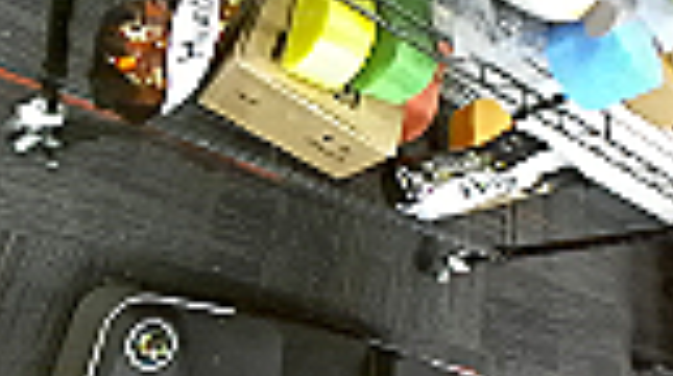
The spot at (597, 65) — depth? Reply in plain English.
I'd estimate 46.6 cm.
Given the spot at (117, 33) and the spot at (597, 342), return the one closer to the camera. Reply in plain English.
Going with the spot at (117, 33).
depth of the spot at (487, 227)
Reply in plain English.
About 129.9 cm.
What's the distance to the spot at (670, 258) from the camera position? Reply in plain English.
That's 186.5 cm.
